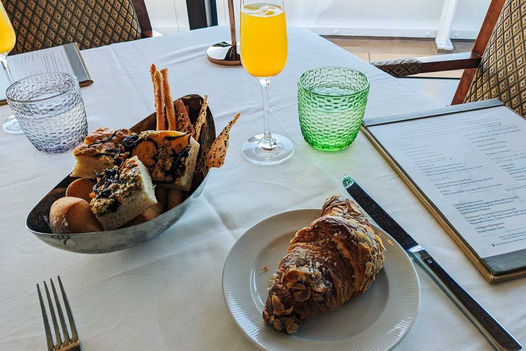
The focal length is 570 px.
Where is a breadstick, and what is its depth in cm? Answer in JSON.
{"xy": [168, 101], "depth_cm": 64.1}
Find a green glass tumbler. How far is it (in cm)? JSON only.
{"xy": [331, 105], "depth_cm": 63.1}
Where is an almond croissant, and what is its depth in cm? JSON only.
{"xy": [324, 266], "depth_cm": 46.2}
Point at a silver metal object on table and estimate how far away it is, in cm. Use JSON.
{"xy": [131, 231], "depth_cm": 50.6}
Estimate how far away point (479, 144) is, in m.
0.658
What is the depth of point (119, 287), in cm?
52.7
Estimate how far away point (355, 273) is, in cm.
46.8
